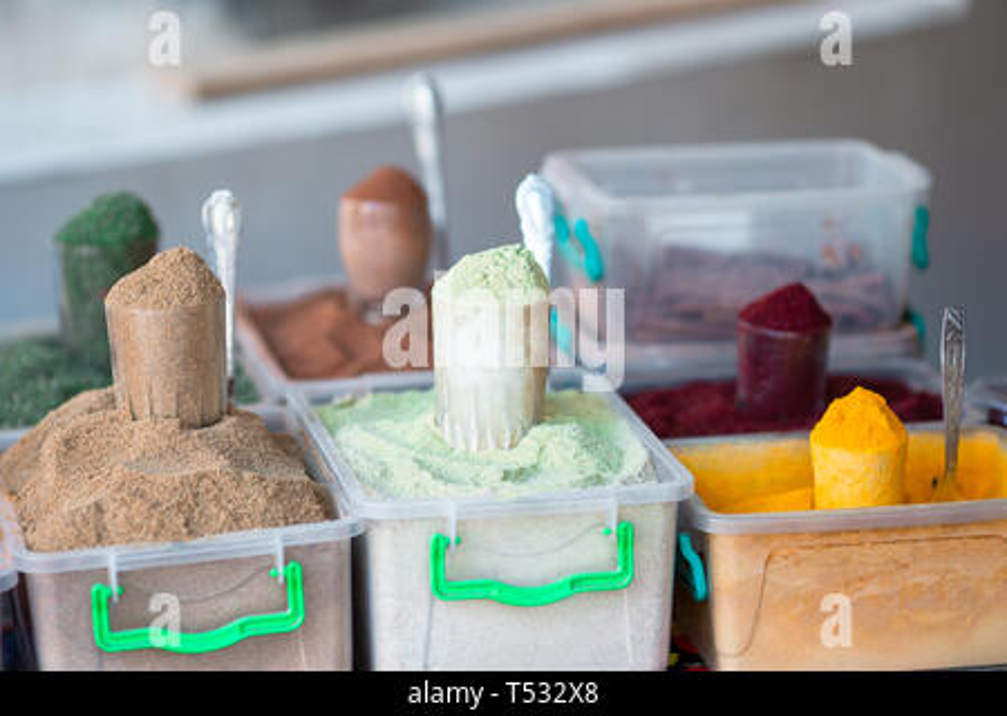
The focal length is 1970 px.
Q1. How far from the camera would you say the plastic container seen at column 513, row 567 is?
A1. It's 3.7 ft away.

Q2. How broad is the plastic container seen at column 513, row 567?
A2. Approximately 0.6 ft.

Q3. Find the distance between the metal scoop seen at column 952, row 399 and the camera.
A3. Somewhere near 4.2 ft.

